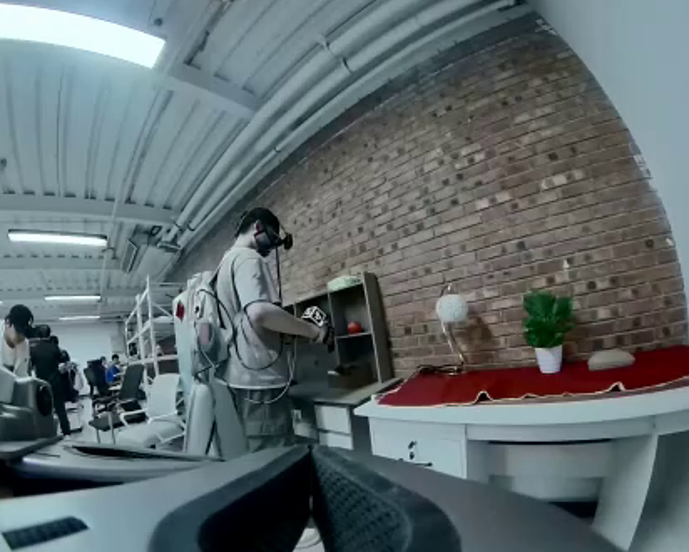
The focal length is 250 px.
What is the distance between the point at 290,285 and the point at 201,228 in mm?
1689

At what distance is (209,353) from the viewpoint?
2.773 feet

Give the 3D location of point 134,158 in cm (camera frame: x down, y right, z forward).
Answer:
(-124.2, -197.7, 190.7)

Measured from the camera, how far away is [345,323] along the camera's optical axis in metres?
1.532

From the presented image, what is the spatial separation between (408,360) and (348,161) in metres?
1.319

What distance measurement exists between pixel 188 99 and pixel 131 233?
248.8 centimetres

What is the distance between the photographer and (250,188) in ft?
7.824

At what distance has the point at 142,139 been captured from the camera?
177.7cm

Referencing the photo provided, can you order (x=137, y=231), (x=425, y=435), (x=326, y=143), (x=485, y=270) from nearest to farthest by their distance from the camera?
(x=425, y=435) < (x=485, y=270) < (x=326, y=143) < (x=137, y=231)

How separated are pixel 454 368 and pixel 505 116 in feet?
4.121

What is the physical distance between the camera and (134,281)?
365.1 centimetres

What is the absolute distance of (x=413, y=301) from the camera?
4.355ft

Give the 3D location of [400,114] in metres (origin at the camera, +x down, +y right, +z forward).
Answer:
(-1.000, 0.359, 1.471)

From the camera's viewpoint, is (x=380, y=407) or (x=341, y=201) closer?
(x=380, y=407)

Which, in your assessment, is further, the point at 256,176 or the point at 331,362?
the point at 256,176

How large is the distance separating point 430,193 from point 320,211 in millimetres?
781

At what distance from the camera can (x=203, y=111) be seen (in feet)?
5.836

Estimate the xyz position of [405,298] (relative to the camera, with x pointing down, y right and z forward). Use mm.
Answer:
(118, 331, 1359)

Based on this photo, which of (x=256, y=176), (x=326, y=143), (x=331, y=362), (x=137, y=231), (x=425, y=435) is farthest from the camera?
(x=137, y=231)

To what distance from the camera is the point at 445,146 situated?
1.290m

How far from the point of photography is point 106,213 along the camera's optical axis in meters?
2.217

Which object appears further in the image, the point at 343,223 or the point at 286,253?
the point at 286,253

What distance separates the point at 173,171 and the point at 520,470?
140.75 inches
